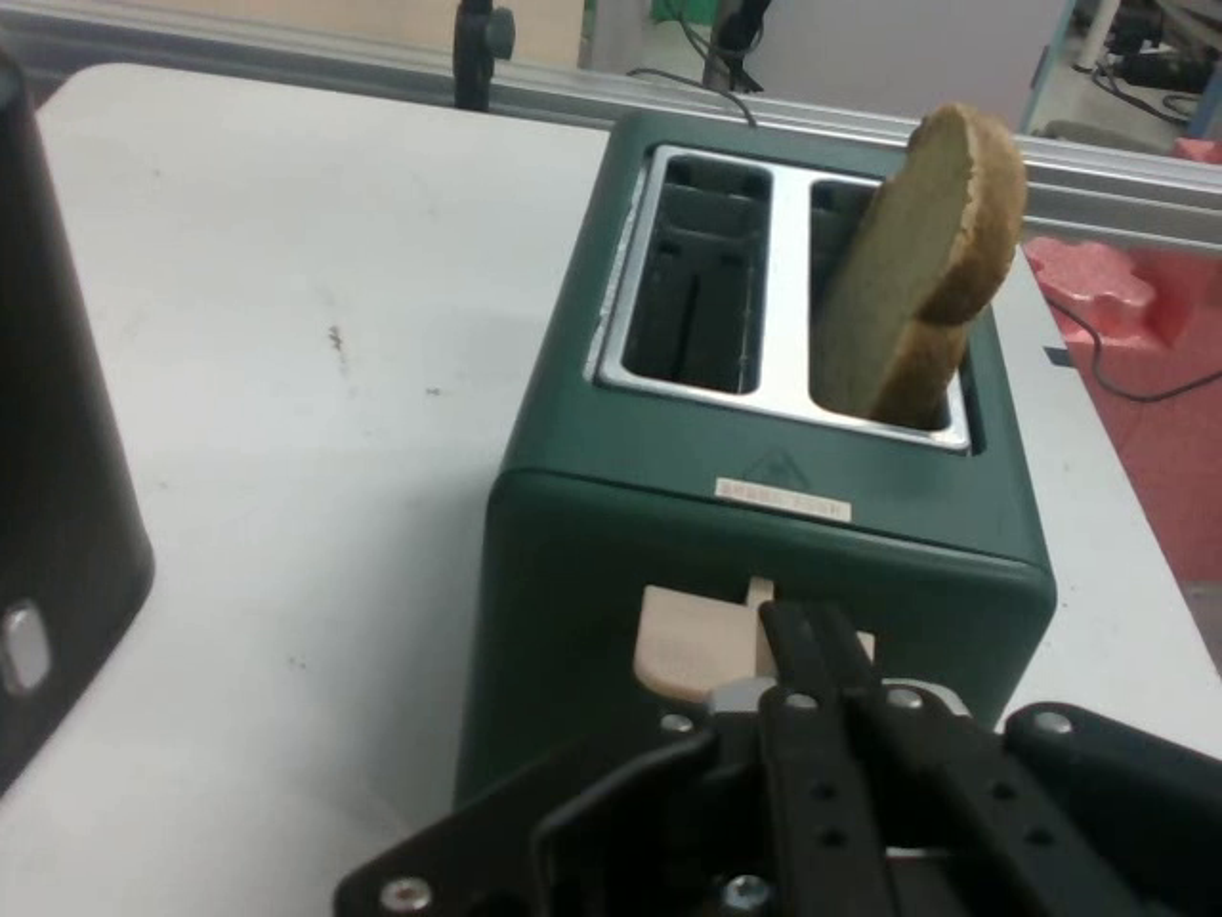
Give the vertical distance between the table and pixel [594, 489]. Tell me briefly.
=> It's 0.158 metres up.
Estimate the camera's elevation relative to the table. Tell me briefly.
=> The camera is at 0.323 metres.
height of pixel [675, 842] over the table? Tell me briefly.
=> Its height is 0.207 metres.
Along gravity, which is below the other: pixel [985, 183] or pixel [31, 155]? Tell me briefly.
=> Pixel [31, 155] is lower.
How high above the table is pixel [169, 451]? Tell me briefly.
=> Its height is 0.000 metres.
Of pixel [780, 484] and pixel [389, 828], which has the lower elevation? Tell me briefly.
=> Pixel [389, 828] is lower.
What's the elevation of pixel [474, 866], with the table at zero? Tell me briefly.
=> It's 0.226 metres up.
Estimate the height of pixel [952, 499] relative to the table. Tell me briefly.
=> Its height is 0.159 metres.
